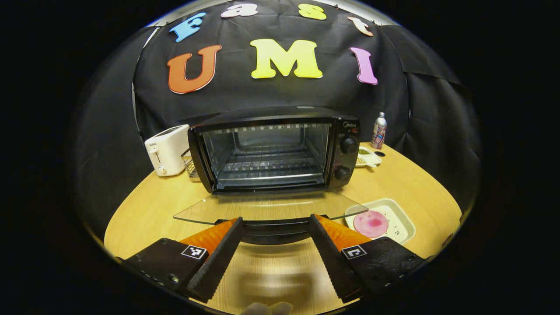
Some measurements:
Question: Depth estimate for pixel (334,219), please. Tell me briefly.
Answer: It's about 0.223 meters away.

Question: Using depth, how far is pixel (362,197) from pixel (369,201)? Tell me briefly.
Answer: Approximately 0.022 meters.

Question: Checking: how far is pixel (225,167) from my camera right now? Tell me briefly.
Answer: 0.327 meters or so.

